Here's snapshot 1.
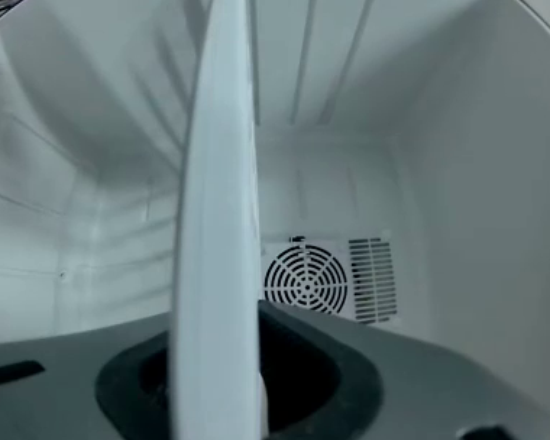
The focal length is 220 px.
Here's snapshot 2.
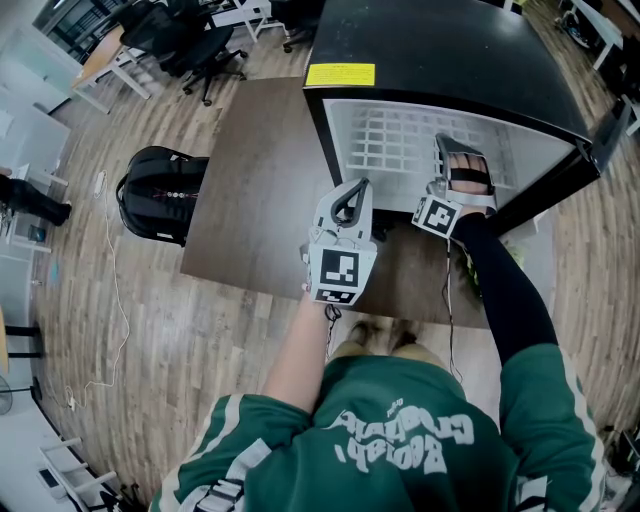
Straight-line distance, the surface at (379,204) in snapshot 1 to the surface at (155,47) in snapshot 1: 254 millimeters.
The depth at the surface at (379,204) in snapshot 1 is 234 millimeters.
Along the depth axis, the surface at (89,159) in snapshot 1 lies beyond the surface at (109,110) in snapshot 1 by 37 millimeters.
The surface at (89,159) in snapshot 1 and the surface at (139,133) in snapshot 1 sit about 72 millimeters from each other.
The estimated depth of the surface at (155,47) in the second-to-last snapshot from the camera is 110 millimeters.
